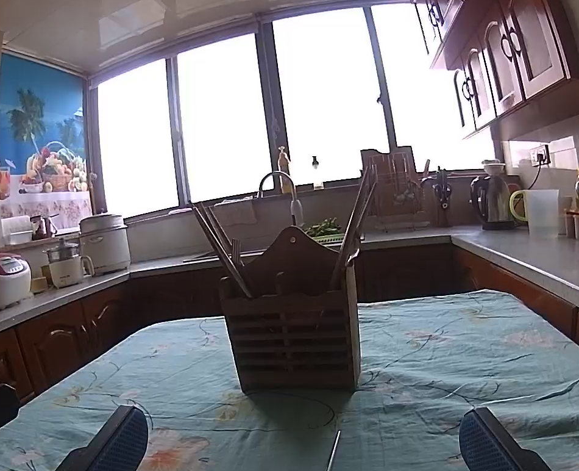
Input: what depth is the cloth at (415, 368) at
Report lengths in m. Use a full sentence.
Output: Seen from the camera, the cloth at (415, 368) lies at a depth of 0.38m.
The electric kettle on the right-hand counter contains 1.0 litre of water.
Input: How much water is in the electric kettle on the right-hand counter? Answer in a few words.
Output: 1.0 litre
Input: Depth to the kettle at (490, 201), please. Report lengths in m. Use a full sentence.
Output: The camera is separated from the kettle at (490, 201) by 1.30m.
Input: For the log: distance between the cloth at (415, 368) and the slatted wooden utensil holder at (296, 335)? Report lengths in m. Use a full sentence.
Output: A string stretched from the cloth at (415, 368) to the slatted wooden utensil holder at (296, 335) would measure 0.14m.
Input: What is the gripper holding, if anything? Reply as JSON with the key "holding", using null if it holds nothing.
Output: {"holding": null}
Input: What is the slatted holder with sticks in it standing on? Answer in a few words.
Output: A table covered with a patterned cloth
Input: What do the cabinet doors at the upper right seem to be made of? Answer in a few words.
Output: Brown wood
